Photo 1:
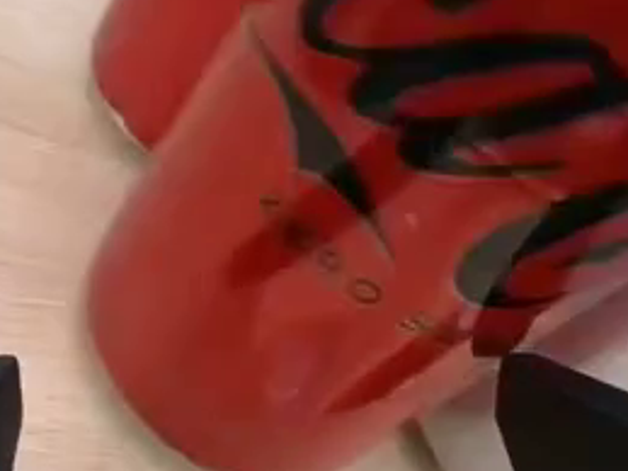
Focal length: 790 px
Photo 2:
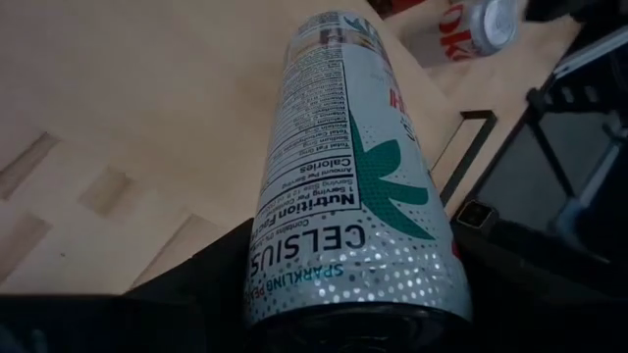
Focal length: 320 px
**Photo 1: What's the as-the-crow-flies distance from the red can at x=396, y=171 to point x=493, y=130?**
12 millimeters

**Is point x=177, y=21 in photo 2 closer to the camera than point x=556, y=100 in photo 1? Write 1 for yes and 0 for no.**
0

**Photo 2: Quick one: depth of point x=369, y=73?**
119 millimeters

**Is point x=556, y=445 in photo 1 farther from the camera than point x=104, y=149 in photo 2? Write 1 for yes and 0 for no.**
0

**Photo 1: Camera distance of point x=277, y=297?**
112 millimeters

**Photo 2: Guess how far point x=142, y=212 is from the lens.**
330 millimeters

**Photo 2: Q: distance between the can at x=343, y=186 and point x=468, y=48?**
339 millimeters

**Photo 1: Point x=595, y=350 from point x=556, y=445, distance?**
30 millimeters

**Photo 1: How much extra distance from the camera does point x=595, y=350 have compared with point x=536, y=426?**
22 millimeters

